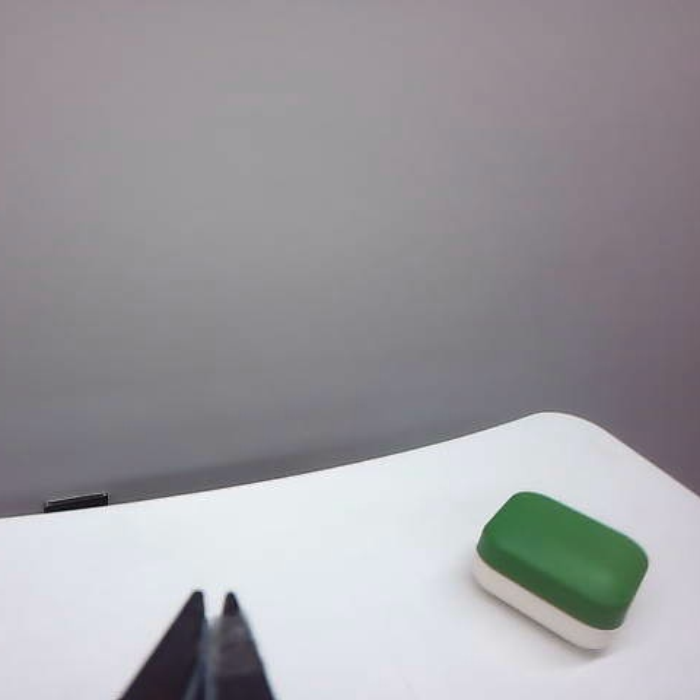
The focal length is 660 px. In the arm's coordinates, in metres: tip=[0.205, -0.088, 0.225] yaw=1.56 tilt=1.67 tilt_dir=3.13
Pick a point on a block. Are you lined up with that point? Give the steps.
Block: pixel (562, 566)
Where the gripper would land if lowered vertically: below the picture
Error right in the picture ≈ 0.213 m
Error up in the picture ≈ 0.282 m
Picture right, in the arm's axes = (cos(yaw), sin(yaw)) = (cos(1.56), sin(1.56)) = (0.011, 1.000)
Picture up, in the arm's axes = (-sin(yaw), cos(yaw)) = (-1.000, 0.011)
Move = error right × picture right + error up × picture up = 0.213 × (0.011, 1.000) + 0.282 × (-1.000, 0.011) = (-0.280, 0.216) m
New position = tip + move = (0.205, -0.088) + (-0.280, 0.216) = (-0.075, 0.128) m
Distance to move = √((-0.280)² + 0.216²) = 0.354 m
Lined up (within 0.02 m)? 0.354 ≥ 0.02, so no
